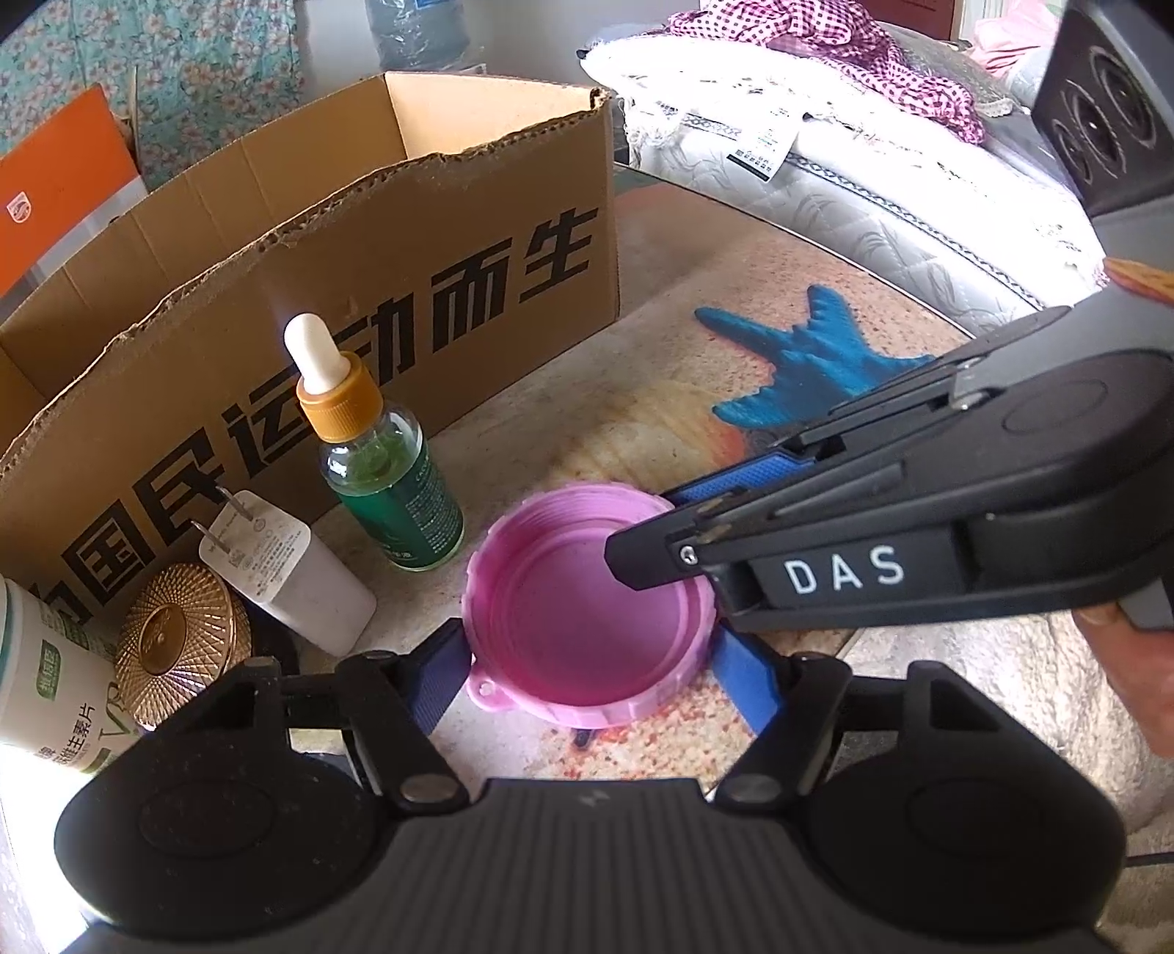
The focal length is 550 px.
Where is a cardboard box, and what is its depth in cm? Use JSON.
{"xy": [309, 243], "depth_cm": 12.6}
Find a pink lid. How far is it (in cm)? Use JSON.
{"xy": [591, 610], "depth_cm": 15.3}
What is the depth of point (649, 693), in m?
0.134
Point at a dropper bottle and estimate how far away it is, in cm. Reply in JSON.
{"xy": [382, 470], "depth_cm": 14.5}
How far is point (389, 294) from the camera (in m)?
0.158
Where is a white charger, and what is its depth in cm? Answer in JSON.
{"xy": [287, 566], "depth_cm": 13.6}
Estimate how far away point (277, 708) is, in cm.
7.2
